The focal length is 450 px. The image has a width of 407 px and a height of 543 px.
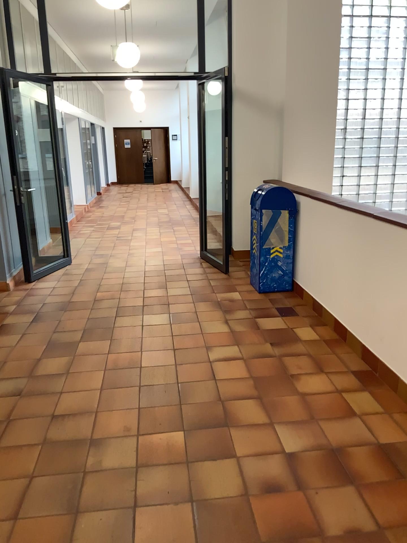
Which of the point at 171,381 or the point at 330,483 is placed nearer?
the point at 330,483

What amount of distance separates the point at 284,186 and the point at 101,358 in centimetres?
250

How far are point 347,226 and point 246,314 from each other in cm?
123

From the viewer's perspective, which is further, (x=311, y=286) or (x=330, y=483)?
(x=311, y=286)

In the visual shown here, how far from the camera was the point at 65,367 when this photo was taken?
3.15 m

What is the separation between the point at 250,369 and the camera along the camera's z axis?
309 centimetres

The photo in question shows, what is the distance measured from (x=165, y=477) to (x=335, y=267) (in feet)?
7.35

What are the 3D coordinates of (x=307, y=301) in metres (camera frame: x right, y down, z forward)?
(1.01, 0.34, 4.32)

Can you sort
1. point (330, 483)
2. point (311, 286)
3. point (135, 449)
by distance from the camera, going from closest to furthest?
point (330, 483) → point (135, 449) → point (311, 286)

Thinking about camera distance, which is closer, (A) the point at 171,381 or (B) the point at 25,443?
(B) the point at 25,443

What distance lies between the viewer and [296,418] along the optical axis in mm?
2529

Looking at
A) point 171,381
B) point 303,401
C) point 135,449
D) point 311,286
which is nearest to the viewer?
point 135,449

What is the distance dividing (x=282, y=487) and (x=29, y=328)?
2606 millimetres

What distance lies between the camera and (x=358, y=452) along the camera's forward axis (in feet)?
7.38

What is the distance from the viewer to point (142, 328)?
3.77 metres

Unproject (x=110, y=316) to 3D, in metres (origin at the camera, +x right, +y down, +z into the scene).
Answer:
(-0.83, 0.45, 4.04)

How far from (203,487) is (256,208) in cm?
309

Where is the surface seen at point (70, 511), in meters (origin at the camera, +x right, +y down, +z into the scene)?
(-0.56, 1.04, 1.91)

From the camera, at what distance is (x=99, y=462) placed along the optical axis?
2.21 m

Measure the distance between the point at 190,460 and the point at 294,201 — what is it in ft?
9.42

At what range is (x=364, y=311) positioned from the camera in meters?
3.19

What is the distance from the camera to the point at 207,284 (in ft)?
16.1

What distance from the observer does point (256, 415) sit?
2557 mm
